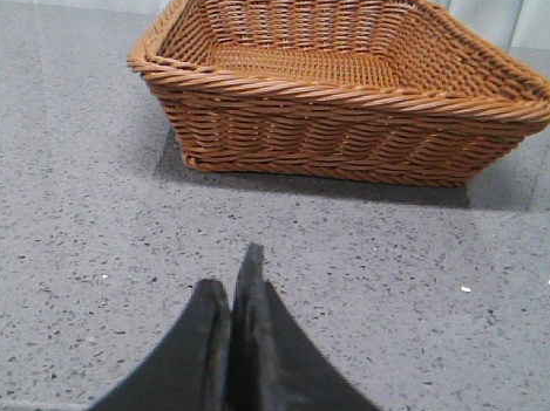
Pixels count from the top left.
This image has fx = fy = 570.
Operator: Which is nearer in depth, pixel [53, 96] or pixel [301, 410]?
Robot: pixel [301, 410]
Operator: Determine whether pixel [104, 320] is positioned at a distance of less than 7 inches from the camera. Yes or no?
Robot: no
Operator: depth check: pixel [192, 335] vs pixel [95, 163], which is farther
Robot: pixel [95, 163]
Operator: Is pixel [120, 260] nearer to the camera than pixel [354, 150], or the other way round?
Robot: pixel [120, 260]
Operator: I want to know how far pixel [53, 96] is from pixel [192, 335]. In inches, please. Just the number.
Robot: 15.4
